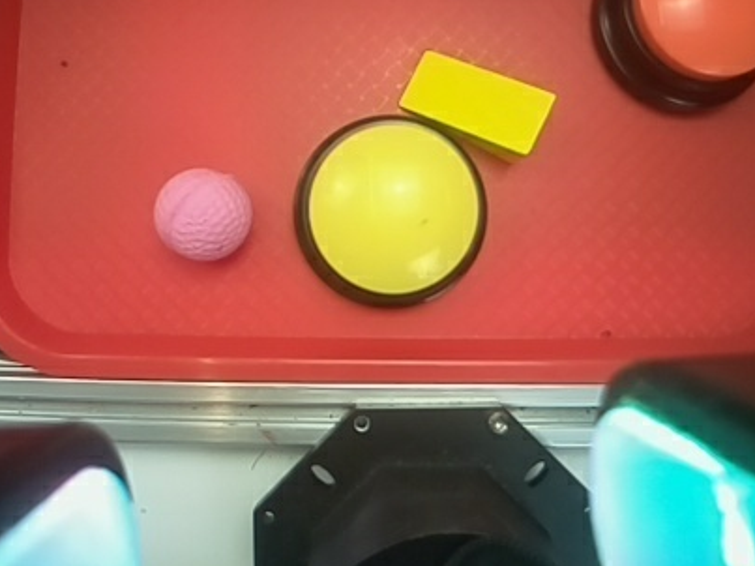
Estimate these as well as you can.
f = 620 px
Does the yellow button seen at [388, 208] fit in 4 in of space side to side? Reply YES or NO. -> YES
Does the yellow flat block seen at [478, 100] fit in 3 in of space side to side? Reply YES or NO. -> YES
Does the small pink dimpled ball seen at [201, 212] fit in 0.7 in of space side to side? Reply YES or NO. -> NO
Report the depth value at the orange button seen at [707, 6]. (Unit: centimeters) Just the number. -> 26.4
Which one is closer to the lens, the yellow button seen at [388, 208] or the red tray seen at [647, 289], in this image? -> yellow button
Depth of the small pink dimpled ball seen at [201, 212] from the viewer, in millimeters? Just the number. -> 256
